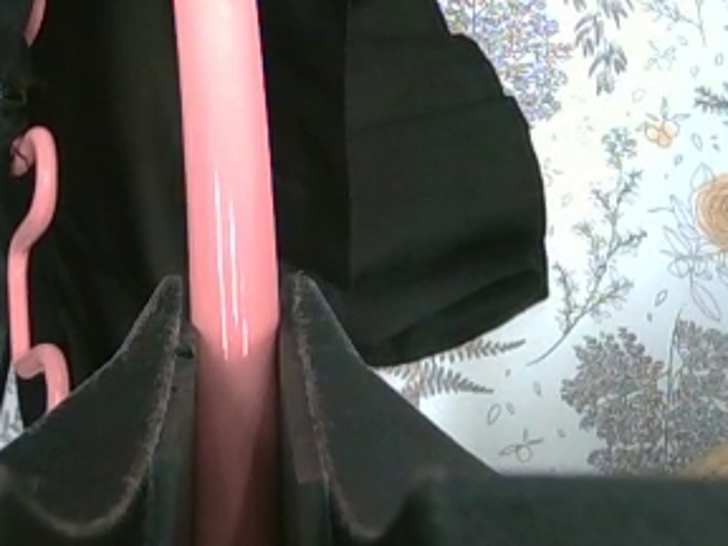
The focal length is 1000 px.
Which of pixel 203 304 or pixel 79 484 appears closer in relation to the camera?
pixel 79 484

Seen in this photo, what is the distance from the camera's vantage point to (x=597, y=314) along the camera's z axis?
0.480 m

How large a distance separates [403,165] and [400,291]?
60mm

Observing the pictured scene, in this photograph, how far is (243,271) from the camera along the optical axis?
12.1 cm

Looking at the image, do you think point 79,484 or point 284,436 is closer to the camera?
point 79,484

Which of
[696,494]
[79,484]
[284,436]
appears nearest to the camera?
[696,494]

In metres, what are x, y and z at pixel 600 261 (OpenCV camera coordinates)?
(0.111, -0.006, 0.488)

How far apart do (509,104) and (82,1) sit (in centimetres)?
32.4

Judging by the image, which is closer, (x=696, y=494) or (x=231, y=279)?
(x=696, y=494)

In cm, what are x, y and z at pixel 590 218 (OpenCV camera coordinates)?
(10.8, -2.7, 49.4)

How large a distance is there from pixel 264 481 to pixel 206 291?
23 mm

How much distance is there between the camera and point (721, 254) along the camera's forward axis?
495 mm

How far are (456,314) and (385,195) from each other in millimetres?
64

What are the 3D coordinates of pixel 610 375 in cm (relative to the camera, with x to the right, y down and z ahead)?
(11.1, 4.5, 47.2)

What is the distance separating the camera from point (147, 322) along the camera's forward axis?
4.73 inches

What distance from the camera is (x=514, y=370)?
0.469 metres

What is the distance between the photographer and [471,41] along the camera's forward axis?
506 mm

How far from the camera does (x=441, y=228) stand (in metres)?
0.467

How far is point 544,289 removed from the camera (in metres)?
0.477

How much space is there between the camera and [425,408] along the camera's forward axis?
460mm

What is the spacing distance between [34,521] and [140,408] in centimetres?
5.3

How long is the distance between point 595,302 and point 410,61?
14.6cm

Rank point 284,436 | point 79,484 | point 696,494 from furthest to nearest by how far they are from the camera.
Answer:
1. point 284,436
2. point 79,484
3. point 696,494
